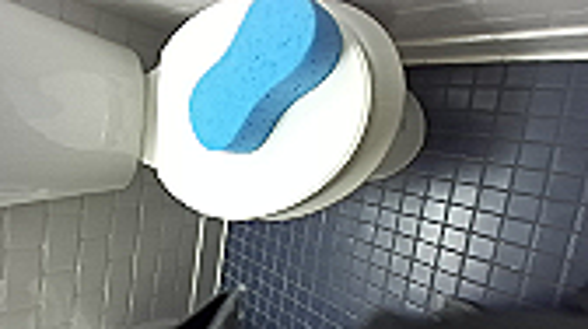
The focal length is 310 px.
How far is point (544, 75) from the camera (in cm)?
58.9
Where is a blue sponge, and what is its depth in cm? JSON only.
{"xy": [278, 61], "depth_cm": 34.5}
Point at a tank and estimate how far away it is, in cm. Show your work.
Pixel: (71, 78)
Edge pixels: (71, 29), (71, 194)
Span in pixels = 194 - 29 = 165 px
True span ≈ 33.4 cm
Distance = focal length · true span / span in pixels = 310 · 33.4 / 165 = 62.8 cm
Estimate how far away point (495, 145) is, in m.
0.635
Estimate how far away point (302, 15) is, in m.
0.324
